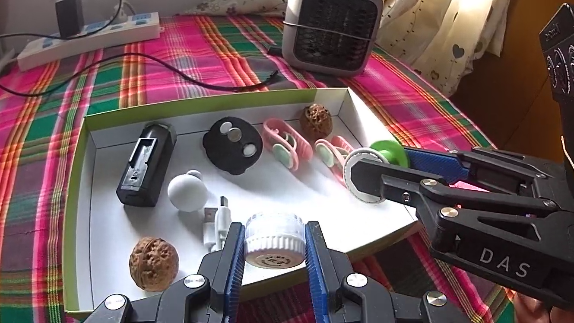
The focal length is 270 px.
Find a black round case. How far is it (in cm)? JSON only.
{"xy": [233, 144], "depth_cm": 19.3}
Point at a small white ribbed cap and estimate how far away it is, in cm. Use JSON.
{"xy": [274, 245], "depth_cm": 10.2}
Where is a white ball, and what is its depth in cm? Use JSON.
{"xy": [187, 192], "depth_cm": 15.6}
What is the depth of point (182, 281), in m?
0.076
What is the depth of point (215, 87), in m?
0.268
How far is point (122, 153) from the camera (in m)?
0.190
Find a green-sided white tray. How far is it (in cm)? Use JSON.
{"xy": [77, 179], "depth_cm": 13.8}
